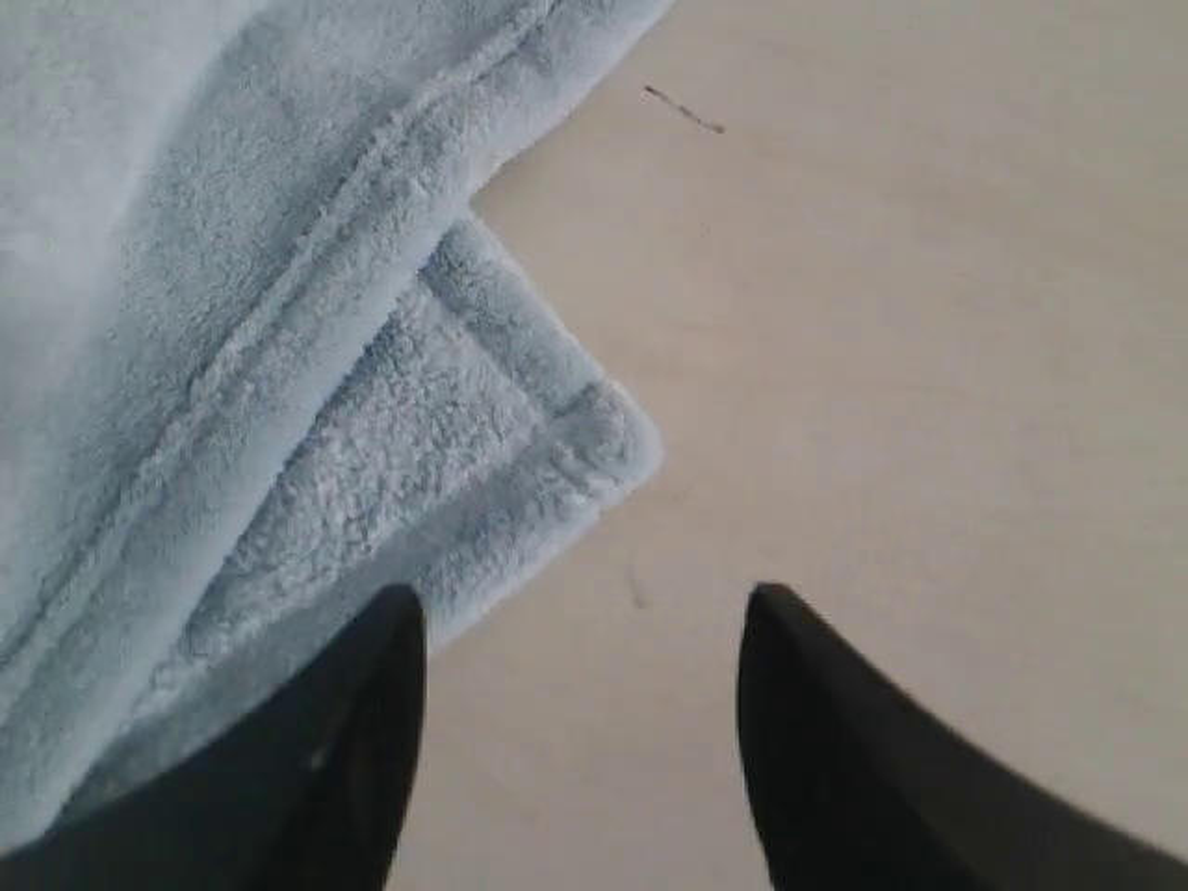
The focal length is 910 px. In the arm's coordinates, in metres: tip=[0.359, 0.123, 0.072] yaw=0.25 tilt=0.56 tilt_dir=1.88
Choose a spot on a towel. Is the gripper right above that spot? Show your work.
Towel: pixel (290, 390)
Going straight down, the gripper lands at: (595, 627)
Gap right in the picture ≈ -0.069 m
Gap up in the picture ≈ 0.051 m
Picture right, in the arm's axes = (cos(yaw), sin(yaw)) = (cos(0.25), sin(0.25)) = (0.969, 0.247)
Picture up, in the arm's axes = (-sin(yaw), cos(yaw)) = (-0.247, 0.969)
Move = gap right · picture right + gap up · picture up = -0.069 · (0.969, 0.247) + 0.051 · (-0.247, 0.969) = (-0.079, 0.032) m
New position = tip + move = (0.359, 0.123) + (-0.079, 0.032) = (0.280, 0.155) m
Length of the move = √((-0.079)² + 0.032²) = 0.085 m
Lined up (within 0.02 m)? 0.085 ≥ 0.02, so no
